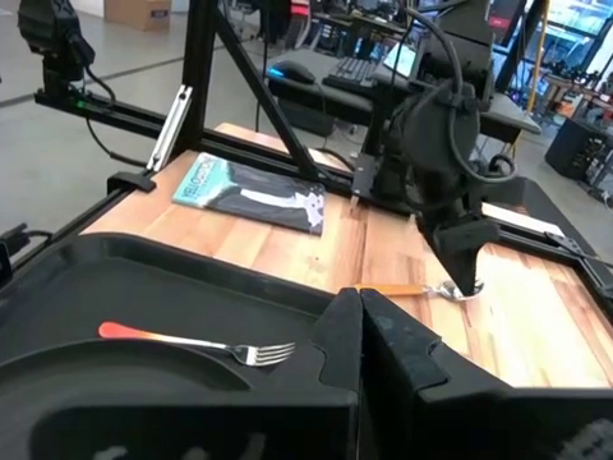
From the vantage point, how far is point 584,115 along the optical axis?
14.886ft

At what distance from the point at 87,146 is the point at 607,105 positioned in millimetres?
4856

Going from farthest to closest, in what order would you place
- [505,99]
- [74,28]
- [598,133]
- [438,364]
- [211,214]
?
[598,133]
[505,99]
[74,28]
[211,214]
[438,364]

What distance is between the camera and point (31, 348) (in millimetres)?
342

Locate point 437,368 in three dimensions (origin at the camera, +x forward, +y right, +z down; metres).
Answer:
(0.064, 0.021, 0.022)

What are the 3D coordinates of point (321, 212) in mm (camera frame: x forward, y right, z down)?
(648, 23, -27)

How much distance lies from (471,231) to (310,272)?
0.219m

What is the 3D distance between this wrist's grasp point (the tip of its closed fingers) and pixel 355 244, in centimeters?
50.5

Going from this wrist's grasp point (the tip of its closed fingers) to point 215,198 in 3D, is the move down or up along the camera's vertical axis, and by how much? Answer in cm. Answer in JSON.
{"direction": "up", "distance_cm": 6.5}

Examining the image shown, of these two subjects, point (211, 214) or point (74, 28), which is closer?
point (211, 214)

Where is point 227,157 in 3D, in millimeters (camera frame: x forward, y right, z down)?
(732, -137, -126)

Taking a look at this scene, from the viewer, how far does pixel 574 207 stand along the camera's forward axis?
367.4cm

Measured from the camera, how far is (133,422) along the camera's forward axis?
0.036 m

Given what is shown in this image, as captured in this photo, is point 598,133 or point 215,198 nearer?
point 215,198

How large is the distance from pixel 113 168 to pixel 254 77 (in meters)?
1.891

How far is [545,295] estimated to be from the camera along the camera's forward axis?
24.49 inches

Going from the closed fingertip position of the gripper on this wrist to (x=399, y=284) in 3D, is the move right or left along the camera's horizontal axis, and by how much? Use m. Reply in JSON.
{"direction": "right", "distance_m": 0.110}

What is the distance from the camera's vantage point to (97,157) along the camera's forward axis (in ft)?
7.666

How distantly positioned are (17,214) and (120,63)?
256.5cm

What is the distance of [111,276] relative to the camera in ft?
1.423

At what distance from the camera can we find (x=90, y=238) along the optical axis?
455 millimetres

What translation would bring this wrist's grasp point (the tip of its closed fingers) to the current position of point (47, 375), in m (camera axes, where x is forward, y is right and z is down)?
(0.208, -0.210, 0.090)

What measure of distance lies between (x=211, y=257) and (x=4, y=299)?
0.192 metres

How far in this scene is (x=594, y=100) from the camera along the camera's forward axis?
4.367m

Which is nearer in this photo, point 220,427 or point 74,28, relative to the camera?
point 220,427

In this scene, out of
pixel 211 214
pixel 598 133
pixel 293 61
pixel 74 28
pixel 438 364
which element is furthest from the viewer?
pixel 598 133

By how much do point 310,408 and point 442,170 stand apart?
346 mm
